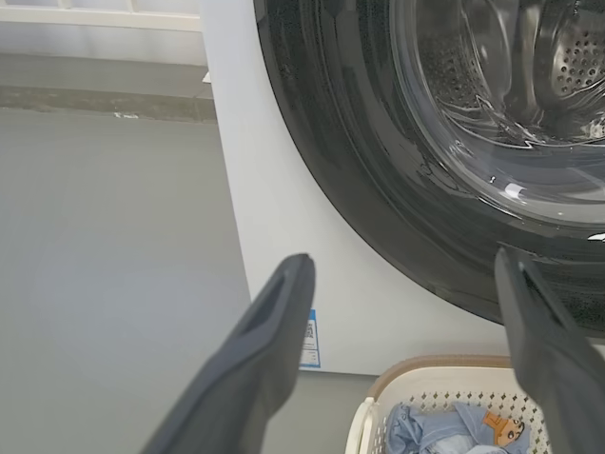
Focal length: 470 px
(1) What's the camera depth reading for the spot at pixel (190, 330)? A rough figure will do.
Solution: 0.72 m
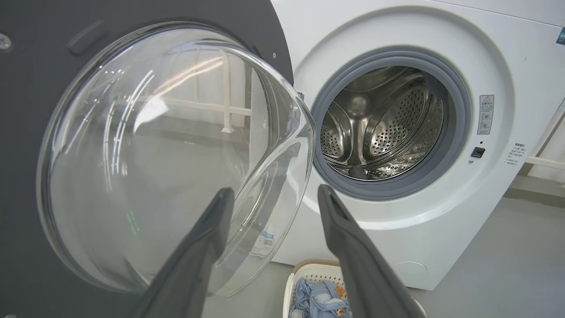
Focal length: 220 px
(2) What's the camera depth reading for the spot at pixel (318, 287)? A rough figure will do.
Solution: 0.51 m
